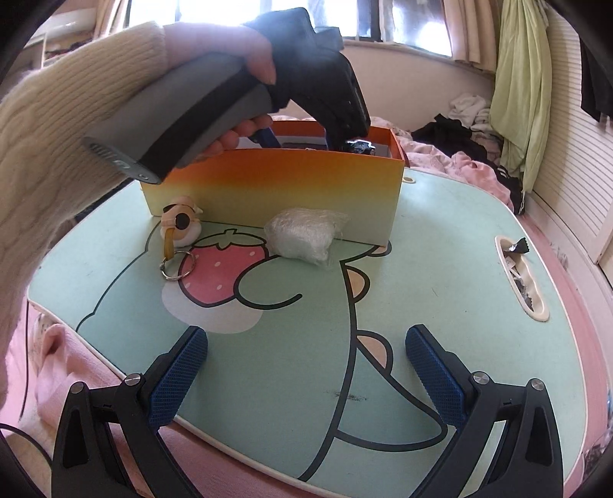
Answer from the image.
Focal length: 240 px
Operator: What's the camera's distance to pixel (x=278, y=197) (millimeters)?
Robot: 161 mm or so.
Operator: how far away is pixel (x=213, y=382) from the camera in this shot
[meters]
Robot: About 0.095 m from the camera.
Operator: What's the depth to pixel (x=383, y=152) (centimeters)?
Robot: About 22.6 cm.
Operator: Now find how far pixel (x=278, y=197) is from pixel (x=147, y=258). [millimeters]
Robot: It comes to 119 mm.
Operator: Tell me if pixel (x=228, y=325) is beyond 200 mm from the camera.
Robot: Nope
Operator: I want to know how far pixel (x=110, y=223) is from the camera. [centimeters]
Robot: That's 21.4 cm.
